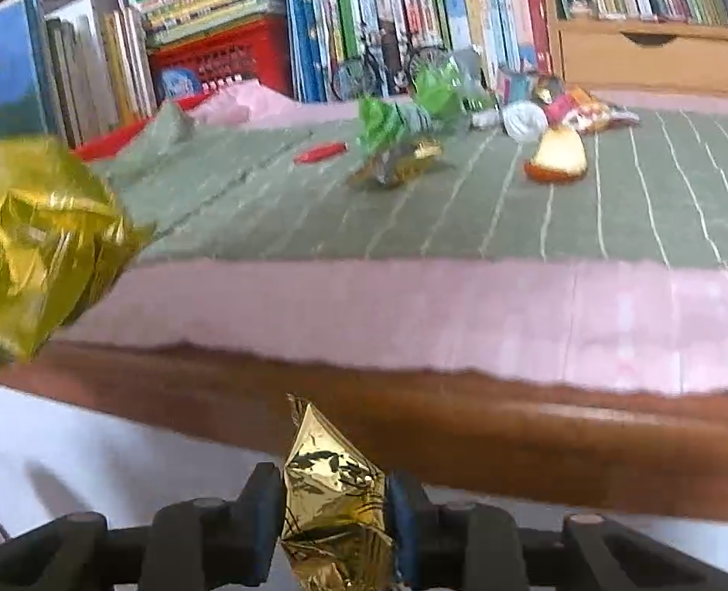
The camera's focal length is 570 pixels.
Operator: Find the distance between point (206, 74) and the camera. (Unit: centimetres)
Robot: 79.3
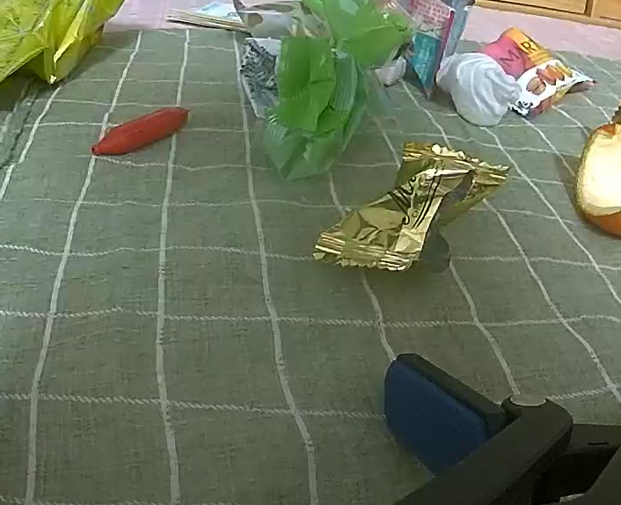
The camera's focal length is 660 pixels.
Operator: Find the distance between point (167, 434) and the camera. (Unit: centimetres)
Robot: 14.2
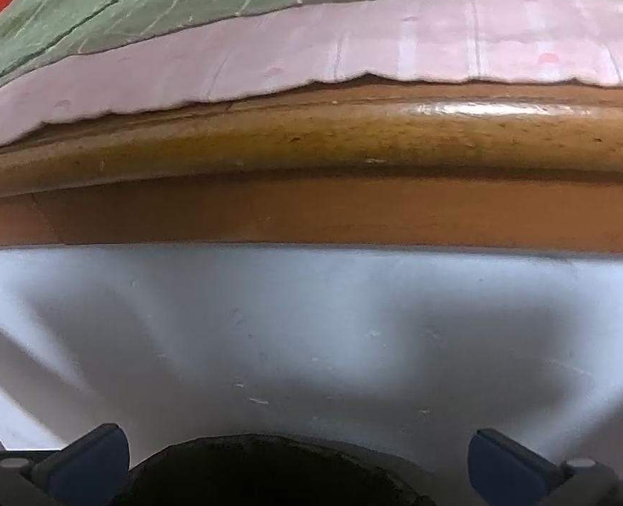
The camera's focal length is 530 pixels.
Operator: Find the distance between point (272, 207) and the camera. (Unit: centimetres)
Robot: 19.8
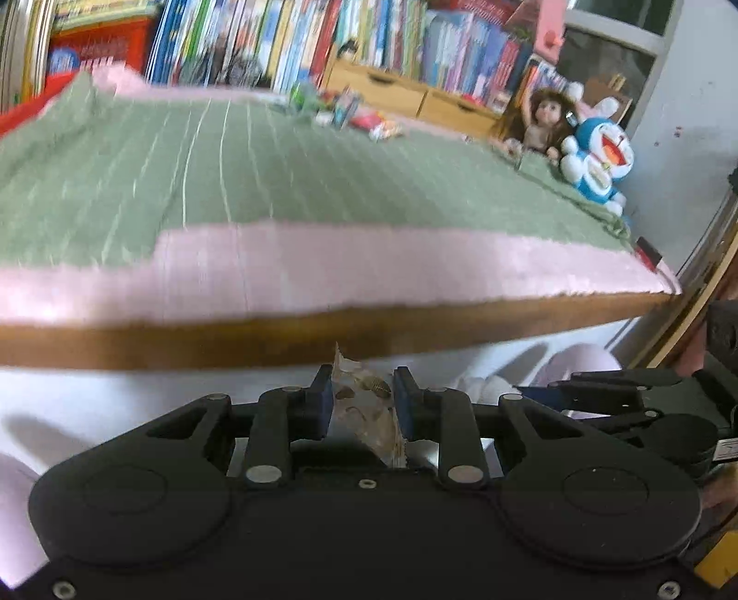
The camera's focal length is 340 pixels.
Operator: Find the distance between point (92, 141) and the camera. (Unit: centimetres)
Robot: 23.6
